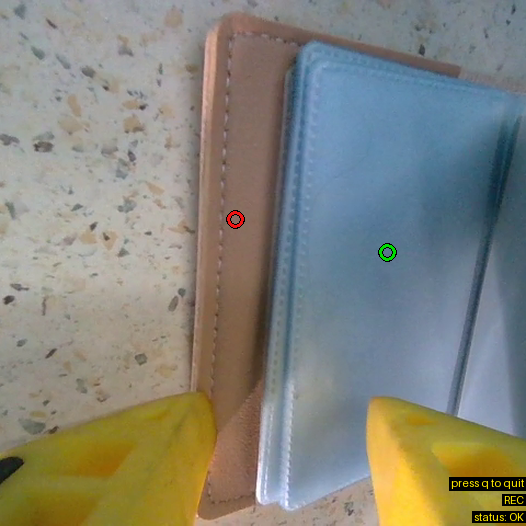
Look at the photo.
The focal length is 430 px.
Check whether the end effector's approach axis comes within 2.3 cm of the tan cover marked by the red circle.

No

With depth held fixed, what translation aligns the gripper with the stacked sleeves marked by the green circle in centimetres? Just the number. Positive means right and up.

2.1, 3.5

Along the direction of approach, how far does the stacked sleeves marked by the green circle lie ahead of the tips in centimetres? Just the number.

1.2

